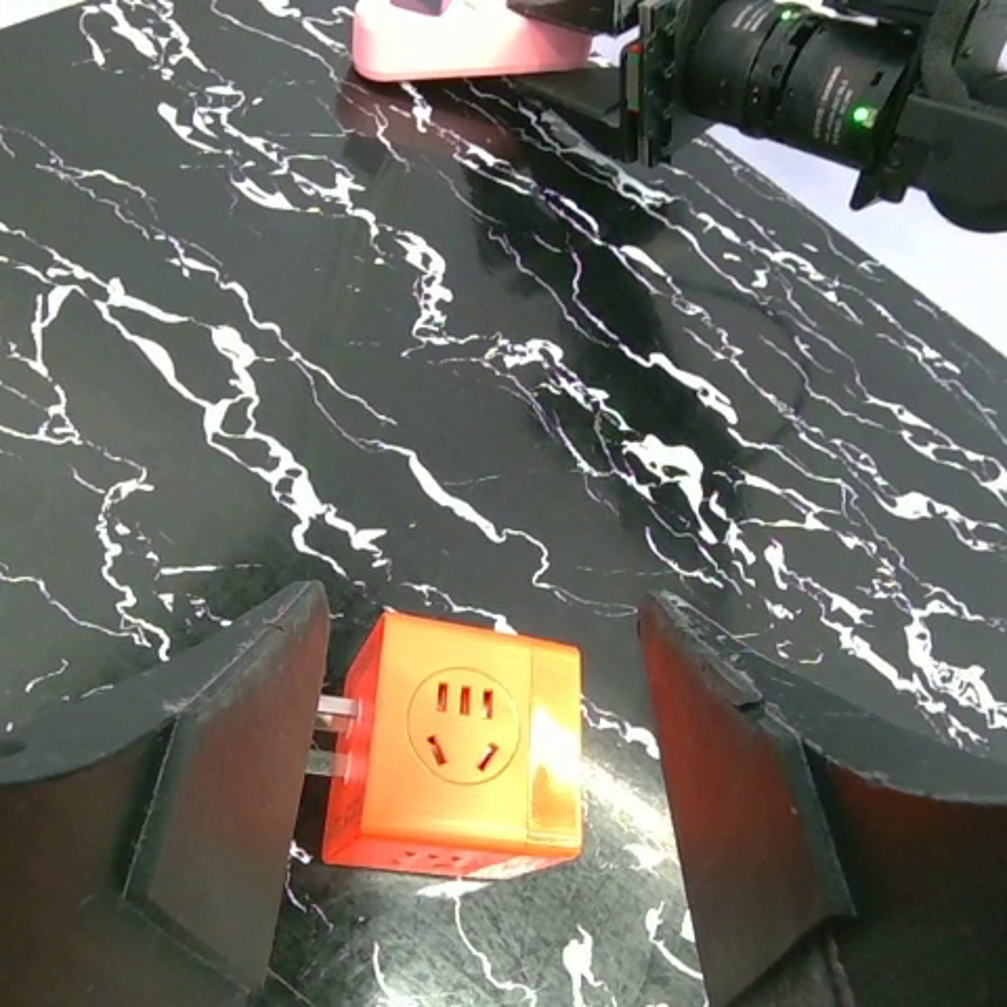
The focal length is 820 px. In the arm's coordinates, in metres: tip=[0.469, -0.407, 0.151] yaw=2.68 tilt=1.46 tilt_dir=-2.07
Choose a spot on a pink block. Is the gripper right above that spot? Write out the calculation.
Pink block: pixel (477, 40)
Going straight down, the gripper lands at: (392, 738)
Offset right in the image ≈ 0.017 m
Offset up in the image ≈ 0.377 m
Image right, in the arm's axes = (cos(yaw), sin(yaw)) = (cos(2.68), sin(2.68)) = (-0.895, 0.445)
Image up, in the arm's axes = (-sin(yaw), cos(yaw)) = (-0.445, -0.895)
Move = offset right × image right + offset up × image up = 0.017 × (-0.895, 0.445) + 0.377 × (-0.445, -0.895) = (-0.183, -0.330) m
New position = tip + move = (0.469, -0.407) + (-0.183, -0.330) = (0.286, -0.737) m
Length of the move = √((-0.183)² + (-0.330)²) = 0.377 m
Lined up (within 0.02 m)? 0.377 ≥ 0.02, so no
